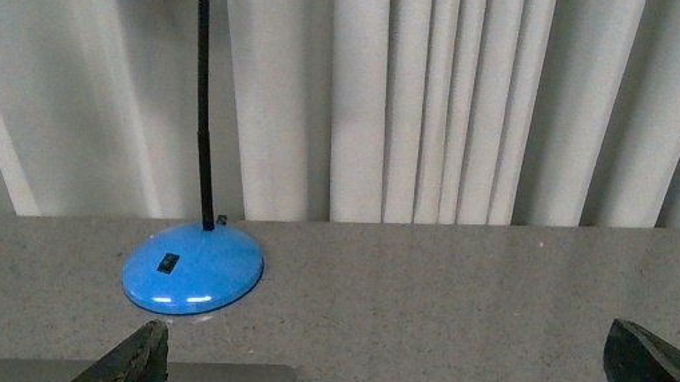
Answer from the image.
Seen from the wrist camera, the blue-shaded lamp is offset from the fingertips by 14 cm left.
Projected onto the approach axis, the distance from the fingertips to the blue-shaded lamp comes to 34 cm.
